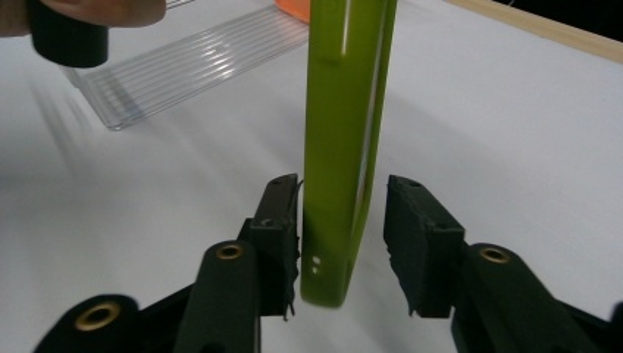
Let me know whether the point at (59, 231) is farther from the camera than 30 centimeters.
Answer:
no
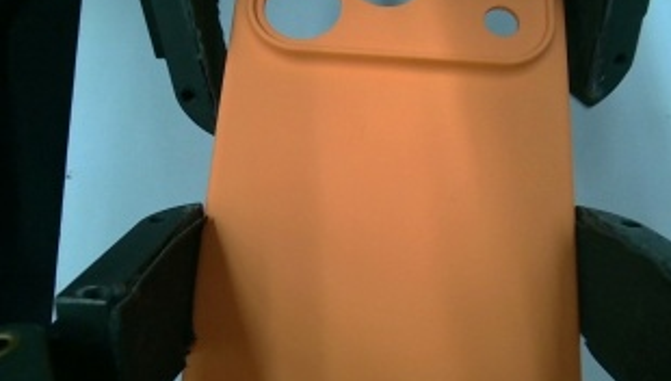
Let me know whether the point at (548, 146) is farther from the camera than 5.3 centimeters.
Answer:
yes
